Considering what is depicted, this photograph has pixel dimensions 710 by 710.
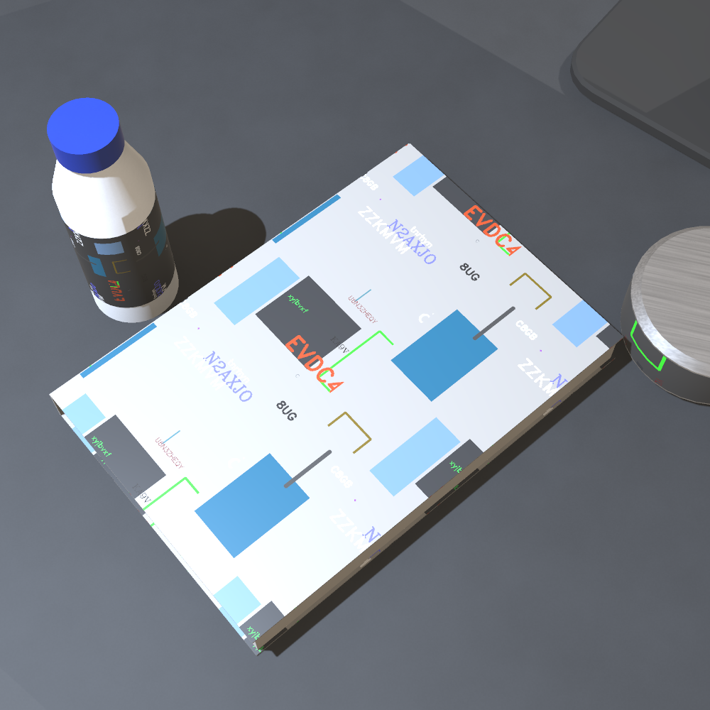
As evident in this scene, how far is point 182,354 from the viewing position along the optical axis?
55.9 centimetres

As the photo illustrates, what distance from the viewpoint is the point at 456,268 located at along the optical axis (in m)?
0.581

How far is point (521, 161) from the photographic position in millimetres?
639

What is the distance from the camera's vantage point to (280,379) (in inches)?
21.76

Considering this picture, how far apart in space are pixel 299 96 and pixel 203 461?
9.23 inches

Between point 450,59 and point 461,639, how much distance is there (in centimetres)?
33.2

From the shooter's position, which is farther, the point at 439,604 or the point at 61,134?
the point at 439,604

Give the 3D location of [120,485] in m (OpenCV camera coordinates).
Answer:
(-0.110, 0.061, 0.551)

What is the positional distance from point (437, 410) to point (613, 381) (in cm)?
9.4

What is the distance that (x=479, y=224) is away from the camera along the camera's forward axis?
0.593m

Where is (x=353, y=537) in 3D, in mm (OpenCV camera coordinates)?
(0, 80, 516)

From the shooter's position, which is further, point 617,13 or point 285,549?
point 617,13

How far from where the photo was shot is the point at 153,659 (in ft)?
1.684

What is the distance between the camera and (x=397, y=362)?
21.91 inches

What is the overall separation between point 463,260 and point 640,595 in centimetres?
18.0

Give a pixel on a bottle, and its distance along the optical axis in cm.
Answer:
(111,212), 51.3 cm

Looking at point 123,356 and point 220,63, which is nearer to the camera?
point 123,356

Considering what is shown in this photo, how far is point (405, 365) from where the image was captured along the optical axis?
556 millimetres
